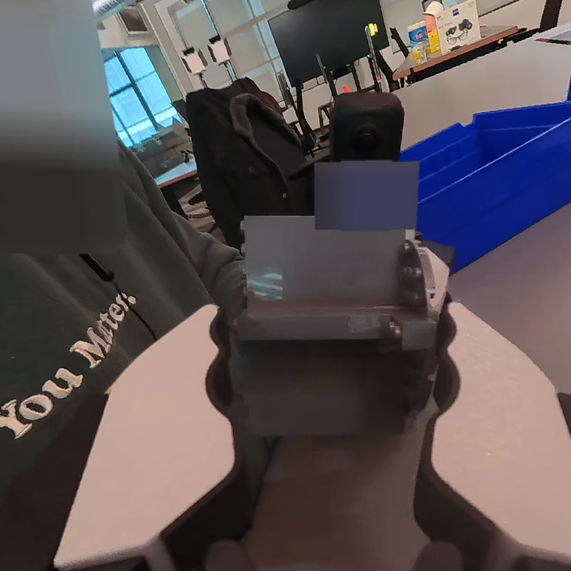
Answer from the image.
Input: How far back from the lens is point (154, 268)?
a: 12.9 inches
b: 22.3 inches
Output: a
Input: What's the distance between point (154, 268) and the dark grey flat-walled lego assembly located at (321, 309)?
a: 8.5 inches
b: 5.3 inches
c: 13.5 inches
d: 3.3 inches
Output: a
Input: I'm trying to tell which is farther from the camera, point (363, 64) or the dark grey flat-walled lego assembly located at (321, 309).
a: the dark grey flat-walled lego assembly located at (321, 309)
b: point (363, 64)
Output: b
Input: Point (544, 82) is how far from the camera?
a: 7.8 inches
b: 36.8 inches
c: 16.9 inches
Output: b
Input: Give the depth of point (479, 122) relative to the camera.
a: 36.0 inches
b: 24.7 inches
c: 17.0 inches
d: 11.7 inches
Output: b
